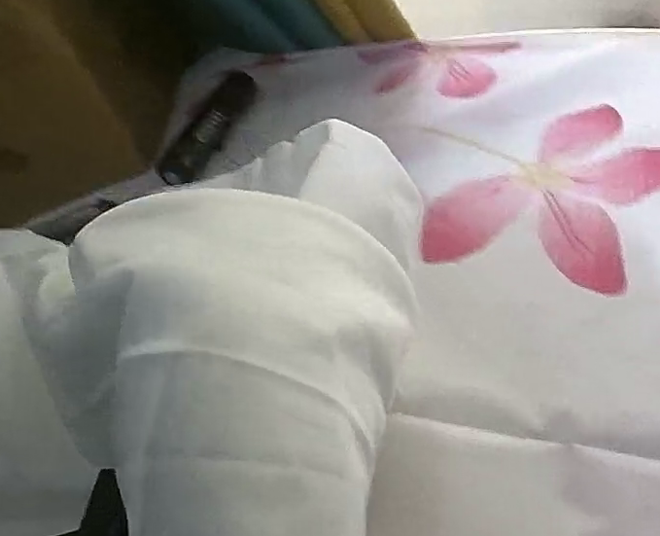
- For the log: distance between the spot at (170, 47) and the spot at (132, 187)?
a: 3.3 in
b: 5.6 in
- b
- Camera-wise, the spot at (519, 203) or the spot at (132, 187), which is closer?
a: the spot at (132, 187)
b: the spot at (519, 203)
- b
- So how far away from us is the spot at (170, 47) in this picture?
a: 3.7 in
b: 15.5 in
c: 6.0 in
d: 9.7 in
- b
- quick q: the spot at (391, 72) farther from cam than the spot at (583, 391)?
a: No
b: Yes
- b
